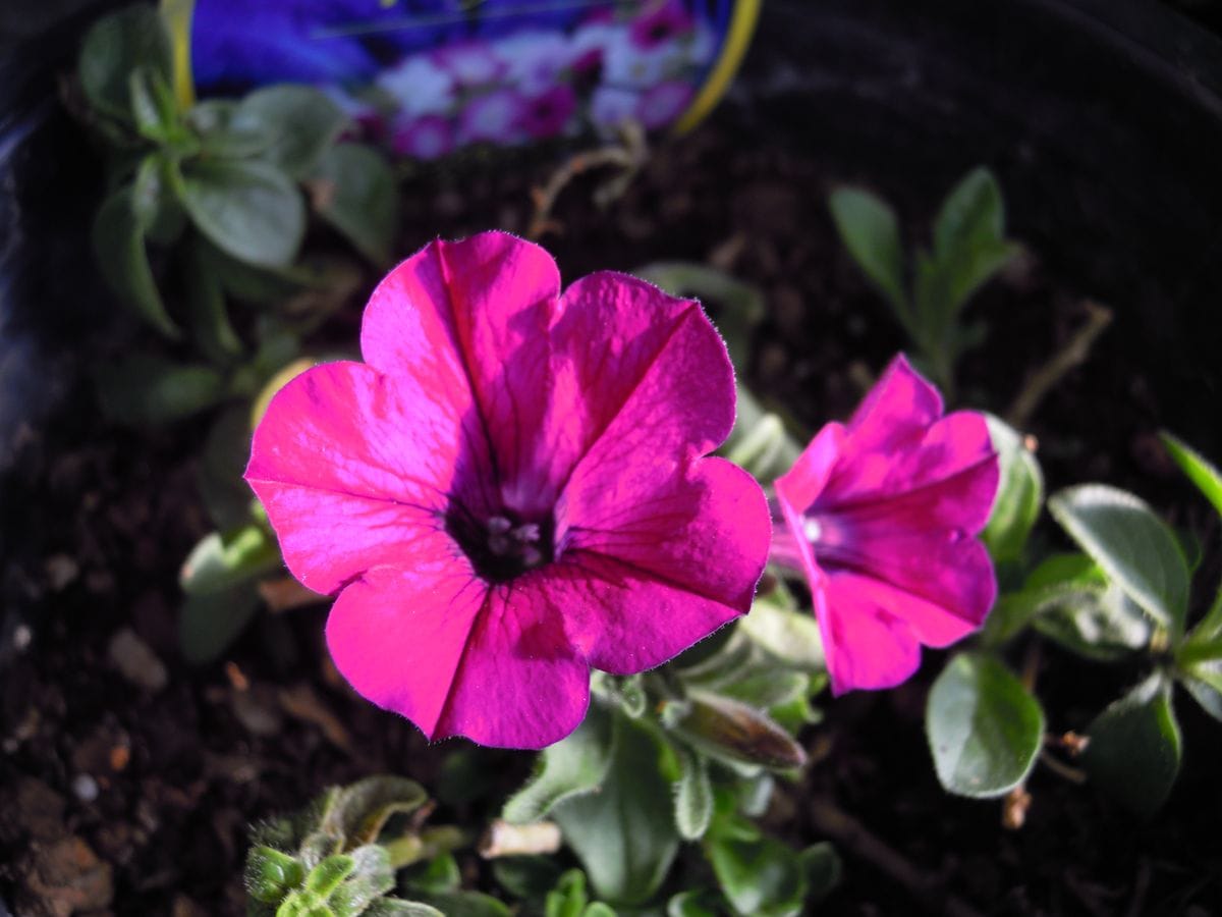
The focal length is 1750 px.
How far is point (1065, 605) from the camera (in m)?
0.232
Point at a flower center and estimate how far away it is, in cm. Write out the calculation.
Position in the image: (501, 542)
Endpoints: (446, 530), (554, 552)
Size in the image = √((554 − 446)² + (552 − 530)²) = 110 px
Real size ≈ 1.3 cm
Distance = focal length × real size / size in the image = 1750 × 1.3 / 110 = 20.7 cm
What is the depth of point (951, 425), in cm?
21.6
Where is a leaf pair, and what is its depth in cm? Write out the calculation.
Position in the image: (934, 268)
Endpoints: (870, 192), (951, 390)
Size in the image = √((951 − 870)² + (390 − 192)²) = 214 px
Real size ≈ 3.4 cm
Distance = focal length × real size / size in the image = 1750 × 3.4 / 214 = 27.8 cm
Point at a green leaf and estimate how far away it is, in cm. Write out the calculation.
Position in the image: (623, 820)
Endpoints: (616, 901), (633, 720)
Size in the image = √((633 − 616)² + (901 − 720)²) = 182 px
Real size ≈ 2.4 cm
Distance = focal length × real size / size in the image = 1750 × 2.4 / 182 = 23.1 cm
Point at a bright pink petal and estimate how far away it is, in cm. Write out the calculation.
Position in the image: (476, 342)
Endpoints: (434, 243), (546, 506)
Size in the image = √((546 − 434)² + (506 − 243)²) = 286 px
Real size ≈ 3.2 cm
Distance = focal length × real size / size in the image = 1750 × 3.2 / 286 = 19.6 cm
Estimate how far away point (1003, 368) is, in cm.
29.0
